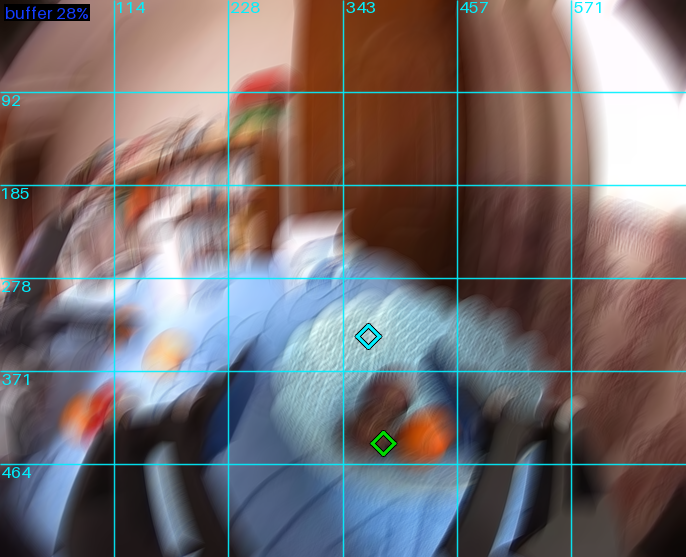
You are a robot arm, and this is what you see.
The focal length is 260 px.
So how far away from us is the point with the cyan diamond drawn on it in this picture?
26.8 centimetres
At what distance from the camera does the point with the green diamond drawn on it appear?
15.1 centimetres
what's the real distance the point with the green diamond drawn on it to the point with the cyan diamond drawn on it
12.8 centimetres
